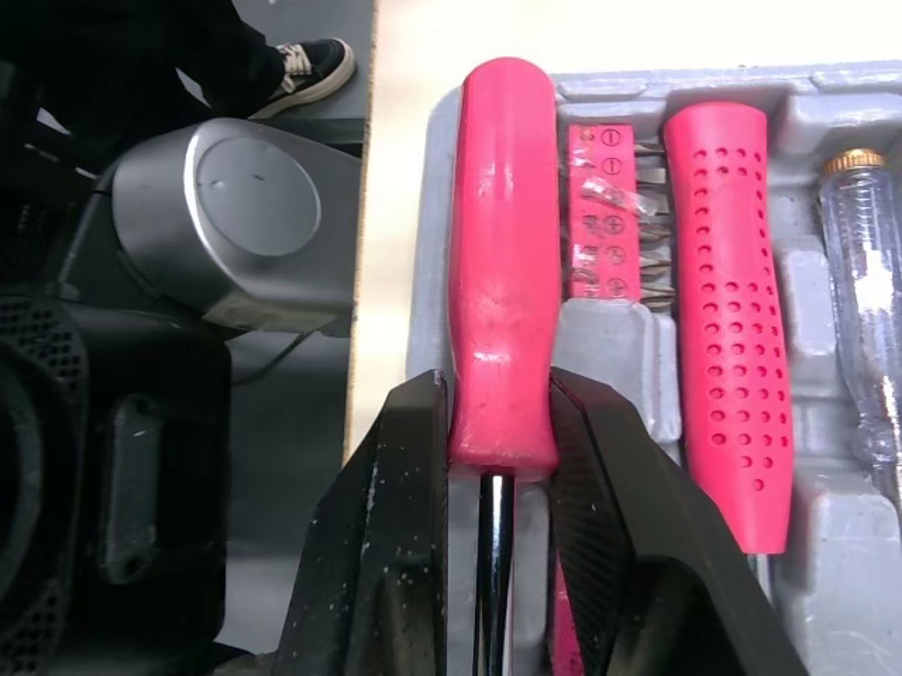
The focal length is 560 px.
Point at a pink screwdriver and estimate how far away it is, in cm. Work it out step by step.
Position in the image: (501, 280)
Endpoints: (454, 366), (550, 366)
Apparent span = 550 - 454 = 96 px
Actual span: about 1.6 cm
Distance from the camera = focal length * actual span / apparent span = 560 * 1.6 / 96 = 9.3 cm
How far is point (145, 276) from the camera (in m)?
0.230
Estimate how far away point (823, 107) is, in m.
0.124
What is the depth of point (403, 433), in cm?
7.3
